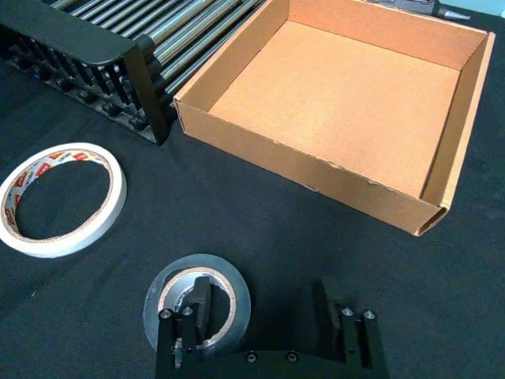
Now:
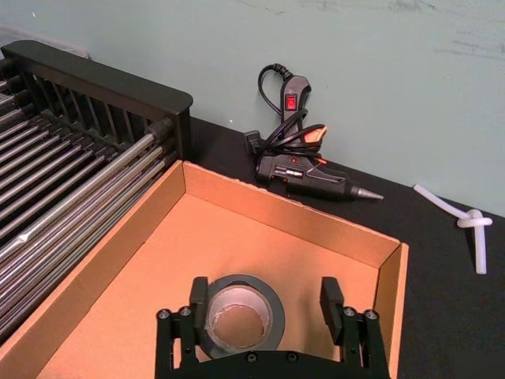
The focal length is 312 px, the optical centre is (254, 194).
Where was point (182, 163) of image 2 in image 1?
out of view
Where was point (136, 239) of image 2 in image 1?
[256, 43]
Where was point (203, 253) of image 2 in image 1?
[308, 58]
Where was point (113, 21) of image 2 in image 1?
out of view
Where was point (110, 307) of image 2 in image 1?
[242, 86]
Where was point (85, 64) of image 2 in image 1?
out of view
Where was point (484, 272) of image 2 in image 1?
out of view
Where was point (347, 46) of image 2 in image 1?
out of view
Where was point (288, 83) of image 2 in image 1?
out of view
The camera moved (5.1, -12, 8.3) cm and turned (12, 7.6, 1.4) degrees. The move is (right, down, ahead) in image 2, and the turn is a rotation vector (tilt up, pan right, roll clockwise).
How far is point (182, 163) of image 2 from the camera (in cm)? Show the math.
Same point in image 1: out of view, so can't triangulate
Estimated depth: about 27.8 cm
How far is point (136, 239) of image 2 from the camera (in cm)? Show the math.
Same point in image 1: (256, 43)
Lens distortion: small
Without the rotation = (256, 43) rotated by (-12, -7.6, -1.4) degrees = (213, 117)
Shift in y = 117 - 239 = -122 px
Pixels from centre = 117 - 194 = -77 px
Depth = (focal length * move down - pixels from centre * move ahead) / shift = (312 * (-12) - (-77) * 8.3) / (-122) = (-3744 - (-639.1)) / (-122) = -3104.9 / (-122) = 25.4 cm
